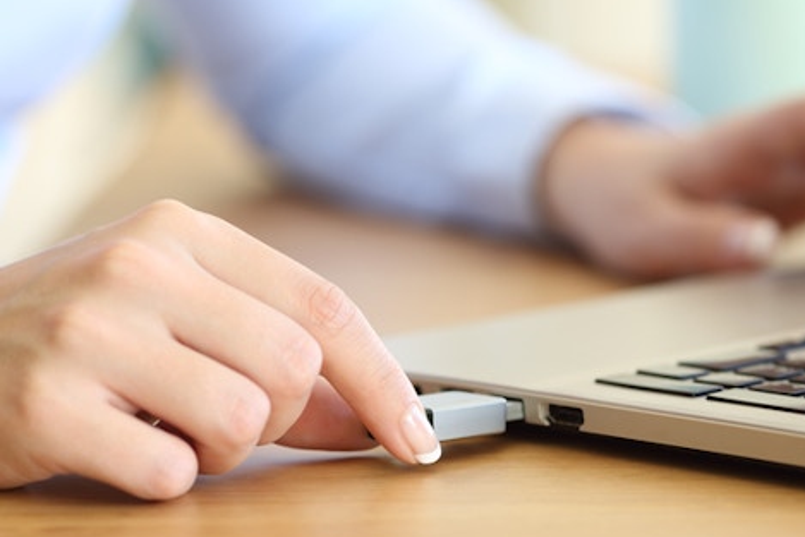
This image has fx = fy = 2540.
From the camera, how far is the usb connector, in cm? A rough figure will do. 61
